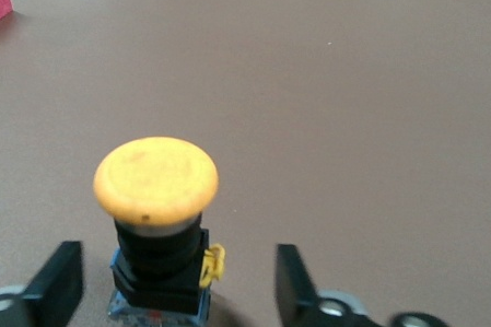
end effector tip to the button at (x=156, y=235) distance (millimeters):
50
